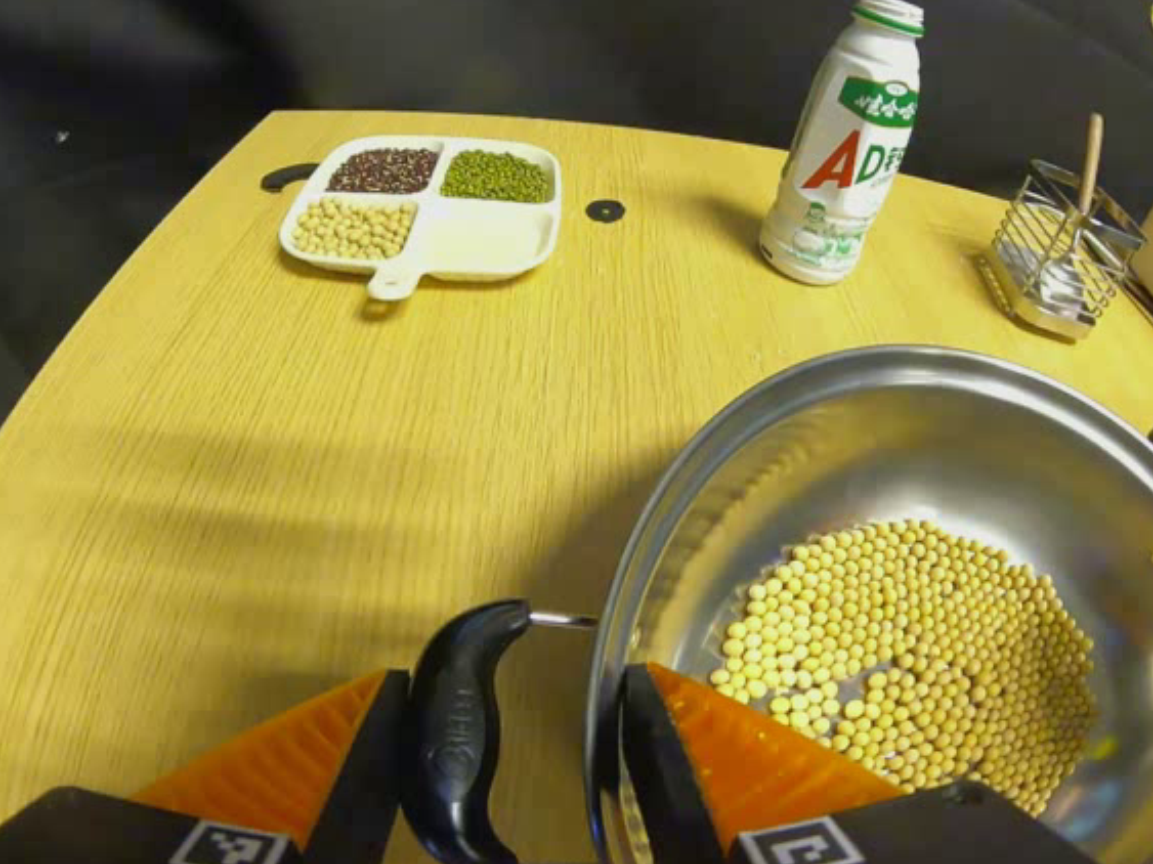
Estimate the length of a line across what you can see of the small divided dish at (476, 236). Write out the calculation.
Real span: about 16.0 cm
Edge pixels: (283, 218), (560, 218)
Apparent span = 560 - 283 = 277 px
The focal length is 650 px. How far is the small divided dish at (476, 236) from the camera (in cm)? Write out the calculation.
Distance from the camera = focal length * real span / apparent span = 650 * 16.0 / 277 = 37.5 cm
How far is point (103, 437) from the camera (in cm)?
24.4
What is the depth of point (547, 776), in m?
0.164
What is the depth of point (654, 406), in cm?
28.6
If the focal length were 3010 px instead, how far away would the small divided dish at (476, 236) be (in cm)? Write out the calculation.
Distance from the camera = focal length * real span / apparent span = 3010 * 16.0 / 277 = 173.9 cm
